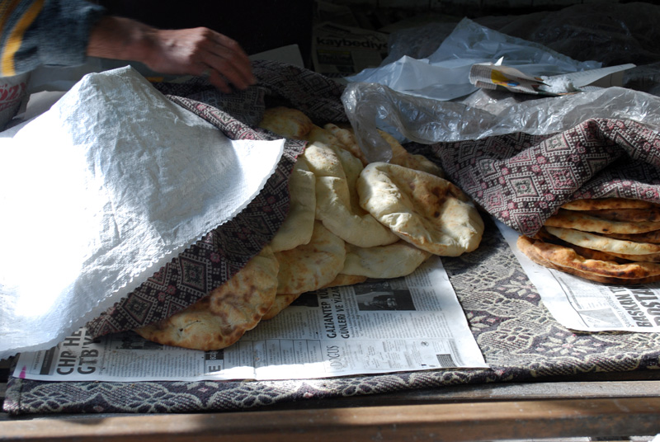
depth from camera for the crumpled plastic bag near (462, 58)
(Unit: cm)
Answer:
150.6 cm
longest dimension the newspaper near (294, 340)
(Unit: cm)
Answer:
52.7 cm
